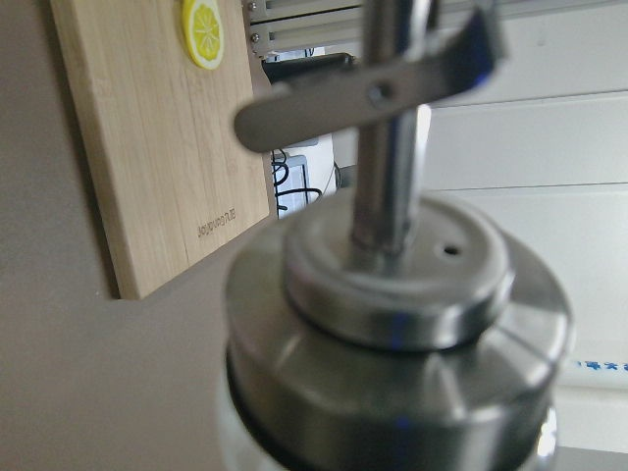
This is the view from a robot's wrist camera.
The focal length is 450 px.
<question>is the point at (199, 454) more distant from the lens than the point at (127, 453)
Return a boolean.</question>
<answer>True</answer>
